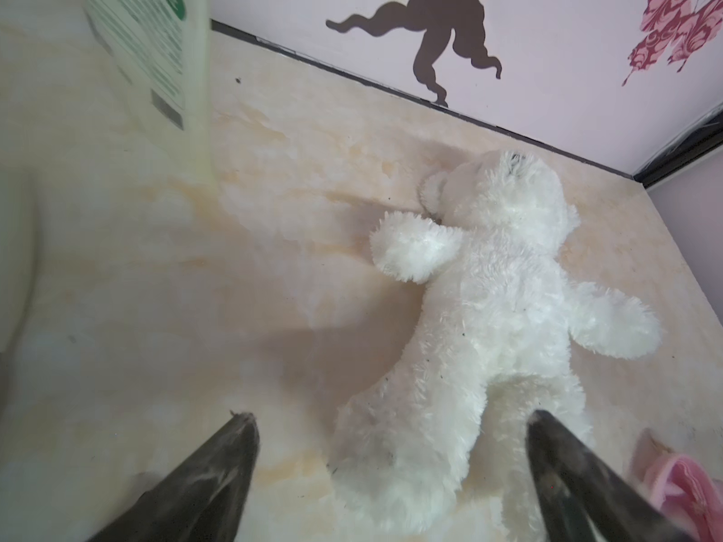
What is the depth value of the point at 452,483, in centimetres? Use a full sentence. Relative to the camera, the point at 452,483 sits at a depth of 14.9 centimetres.
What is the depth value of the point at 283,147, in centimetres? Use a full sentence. Relative to the camera, the point at 283,147 sits at a depth of 28.1 centimetres.
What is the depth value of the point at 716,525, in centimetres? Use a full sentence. Relative to the camera, the point at 716,525 sits at a depth of 25.7 centimetres.
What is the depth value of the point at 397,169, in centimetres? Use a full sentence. Relative to the camera, the point at 397,169 sits at a depth of 32.6 centimetres.
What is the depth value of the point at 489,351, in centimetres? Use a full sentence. Relative to the camera, the point at 489,351 sits at a depth of 19.2 centimetres.
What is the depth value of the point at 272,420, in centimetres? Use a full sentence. Relative to the camera, the point at 272,420 sits at a depth of 19.6 centimetres.
